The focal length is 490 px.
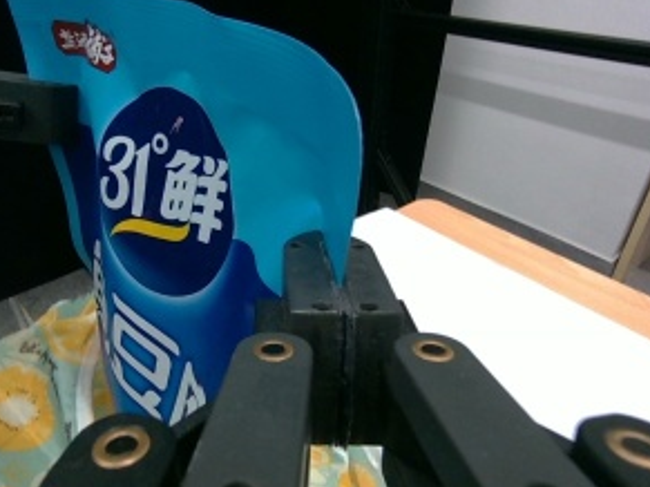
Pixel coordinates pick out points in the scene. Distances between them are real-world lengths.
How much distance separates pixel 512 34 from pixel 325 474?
1147mm

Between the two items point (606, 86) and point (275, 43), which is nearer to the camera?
point (275, 43)

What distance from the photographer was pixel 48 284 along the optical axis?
132.7cm

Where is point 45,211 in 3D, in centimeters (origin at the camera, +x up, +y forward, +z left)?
(8.3, 117.8, 71.4)

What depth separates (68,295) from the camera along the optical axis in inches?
50.60

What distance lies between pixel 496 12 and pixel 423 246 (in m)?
1.176

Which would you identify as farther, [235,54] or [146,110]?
[146,110]

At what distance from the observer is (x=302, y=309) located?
0.080 metres

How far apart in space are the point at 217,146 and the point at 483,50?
1558mm

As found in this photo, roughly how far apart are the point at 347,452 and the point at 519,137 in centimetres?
145.8

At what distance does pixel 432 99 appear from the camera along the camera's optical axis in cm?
143.6

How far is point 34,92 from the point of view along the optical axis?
0.175 meters

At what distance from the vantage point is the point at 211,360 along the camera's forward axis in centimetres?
17.3

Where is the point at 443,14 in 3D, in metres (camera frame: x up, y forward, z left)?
(0.604, 1.305, -0.309)

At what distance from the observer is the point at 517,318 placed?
17.80 inches

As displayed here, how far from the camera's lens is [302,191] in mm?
120

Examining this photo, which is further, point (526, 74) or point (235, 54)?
point (526, 74)
